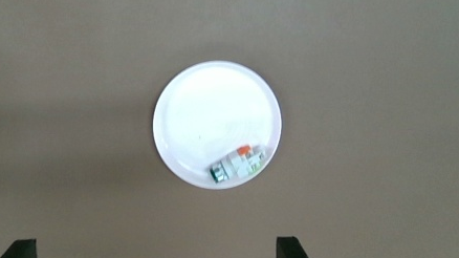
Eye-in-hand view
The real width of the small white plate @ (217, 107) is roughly 18.4 cm.
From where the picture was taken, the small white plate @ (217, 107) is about 59.3 cm away.
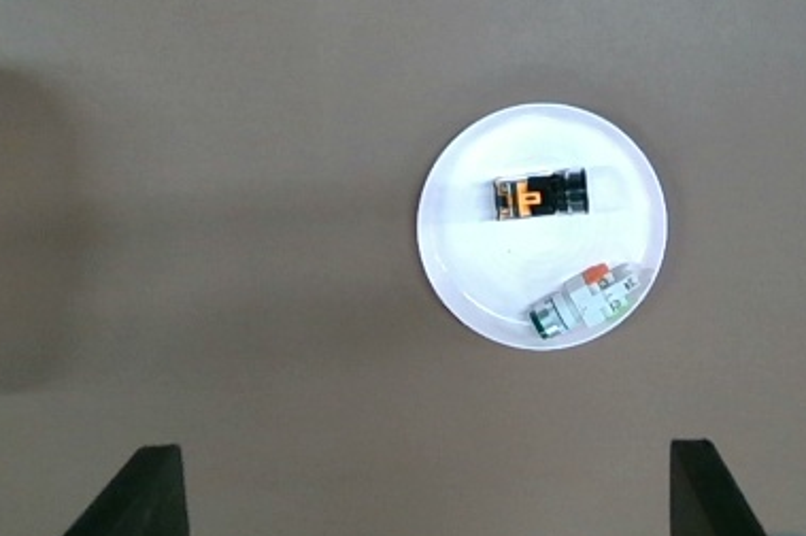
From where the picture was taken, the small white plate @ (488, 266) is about 62.5 cm away.
